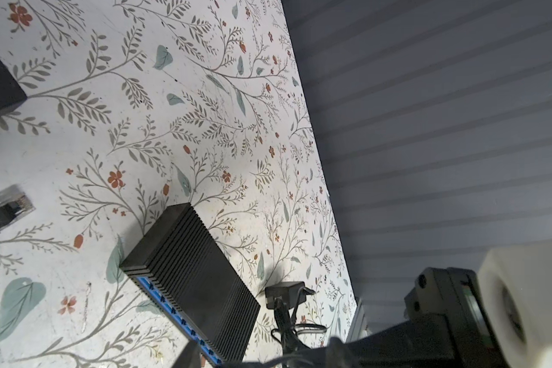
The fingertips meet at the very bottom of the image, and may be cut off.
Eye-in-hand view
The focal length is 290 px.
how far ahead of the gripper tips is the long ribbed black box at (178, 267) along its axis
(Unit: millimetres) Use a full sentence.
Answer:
Along the tool axis, the long ribbed black box at (178, 267) sits beyond the tool tip by 119 millimetres.
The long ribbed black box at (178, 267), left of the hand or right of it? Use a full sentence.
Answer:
Relative to the end effector, the long ribbed black box at (178, 267) falls on the left.
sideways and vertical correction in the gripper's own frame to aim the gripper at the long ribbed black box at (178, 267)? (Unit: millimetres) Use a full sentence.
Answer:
To line the gripper up with the long ribbed black box at (178, 267) in its own frame, it should move 65 millimetres left and 67 millimetres down.
